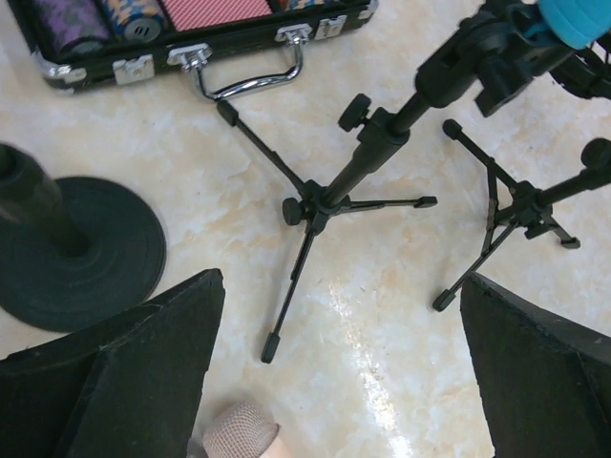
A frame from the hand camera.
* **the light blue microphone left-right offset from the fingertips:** right: 9.7 centimetres
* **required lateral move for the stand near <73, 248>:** left
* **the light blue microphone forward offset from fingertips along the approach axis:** 8.9 centimetres
